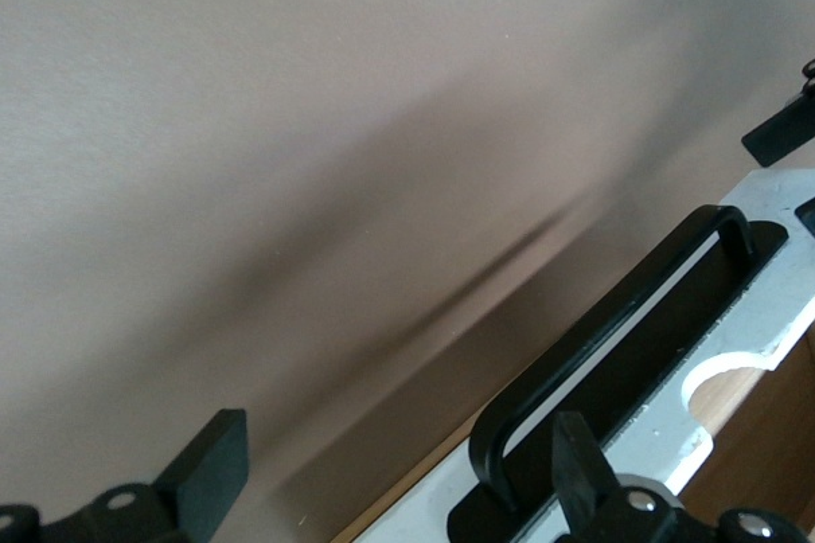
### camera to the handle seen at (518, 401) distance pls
Around 19.9 centimetres.

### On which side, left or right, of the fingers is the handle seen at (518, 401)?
Right.

